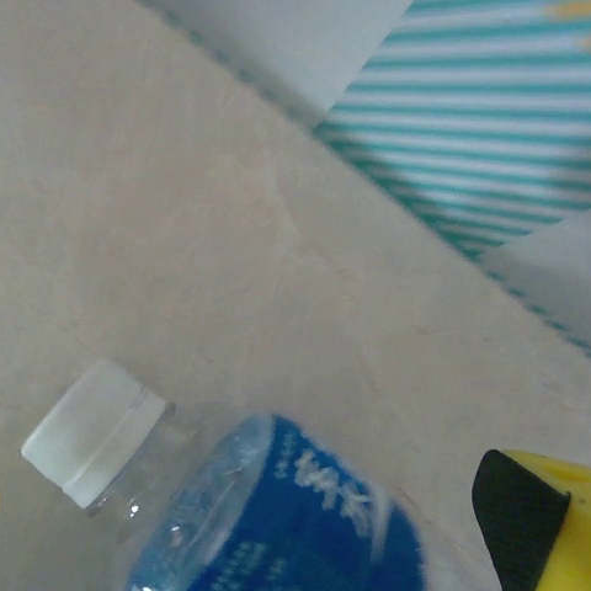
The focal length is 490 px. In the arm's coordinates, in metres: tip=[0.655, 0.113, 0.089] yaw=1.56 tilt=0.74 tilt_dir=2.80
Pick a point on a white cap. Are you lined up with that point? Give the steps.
White cap: pixel (95, 431)
Spot straight below the gripper: (178, 453)
Gap right in the picture ~ -0.025 m
Gap up in the picture ~ 0.007 m
Picture right, in the arm's axes = (cos(yaw), sin(yaw)) = (cos(1.56), sin(1.56)) = (0.011, 1.000)
Picture up, in the arm's axes = (-sin(yaw), cos(yaw)) = (-1.000, 0.011)
Move = gap right * picture right + gap up * picture up = -0.025 * (0.011, 1.000) + 0.007 * (-1.000, 0.011) = (-0.007, -0.025) m
Goal = tip + move = (0.655, 0.113) + (-0.007, -0.025) = (0.648, 0.088) m
Length of the move = sqrt((-0.007)**2 + (-0.025)**2) = 0.026 m
Lined up (within 0.02 m)? 0.026 >= 0.02, so no
